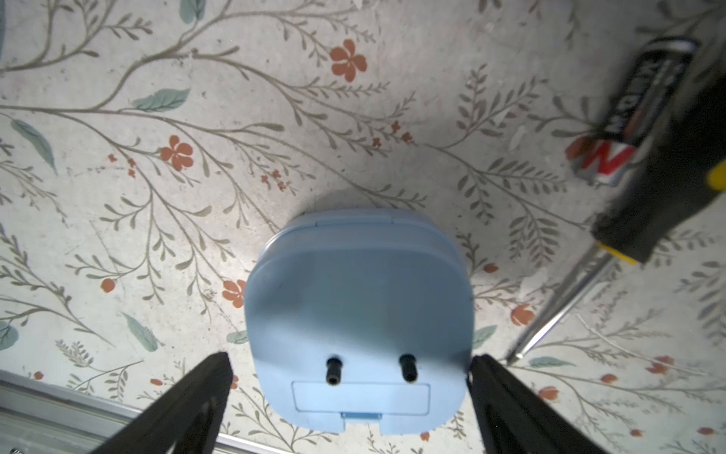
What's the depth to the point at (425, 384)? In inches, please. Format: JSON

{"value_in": 4.2}

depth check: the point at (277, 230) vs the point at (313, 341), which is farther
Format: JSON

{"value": "point at (277, 230)"}

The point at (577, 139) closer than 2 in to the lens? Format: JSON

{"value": false}

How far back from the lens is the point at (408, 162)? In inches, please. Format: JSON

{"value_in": 4.6}

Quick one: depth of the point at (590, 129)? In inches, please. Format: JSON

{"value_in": 4.2}

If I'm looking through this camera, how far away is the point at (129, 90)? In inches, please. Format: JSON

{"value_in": 4.6}

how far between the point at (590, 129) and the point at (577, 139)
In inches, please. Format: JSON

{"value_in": 0.2}

